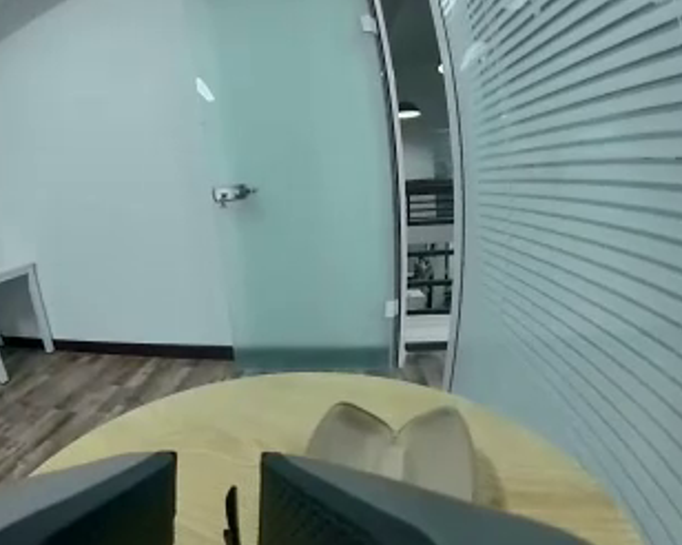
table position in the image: (198, 417)
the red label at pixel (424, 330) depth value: No red label in this image.
